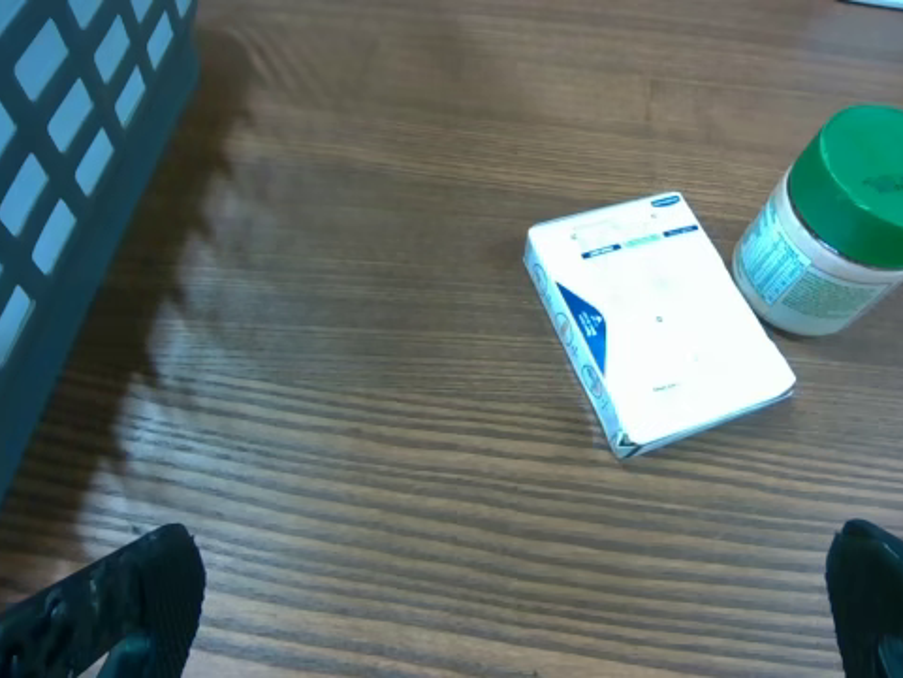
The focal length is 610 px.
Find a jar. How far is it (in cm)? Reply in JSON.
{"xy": [879, 196], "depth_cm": 22.0}
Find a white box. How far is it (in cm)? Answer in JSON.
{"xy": [678, 360], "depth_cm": 24.9}
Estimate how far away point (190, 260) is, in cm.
27.6
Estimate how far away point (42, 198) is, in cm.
20.1
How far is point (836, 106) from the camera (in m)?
0.374
